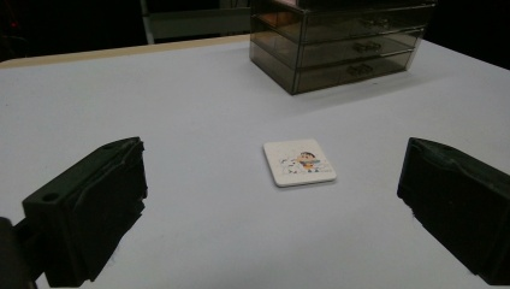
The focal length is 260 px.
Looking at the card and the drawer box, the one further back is the drawer box.
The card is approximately 2.3 inches in width.
